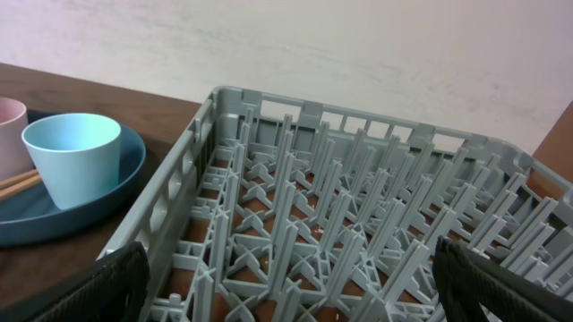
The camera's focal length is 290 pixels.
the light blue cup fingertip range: 11.7 inches.
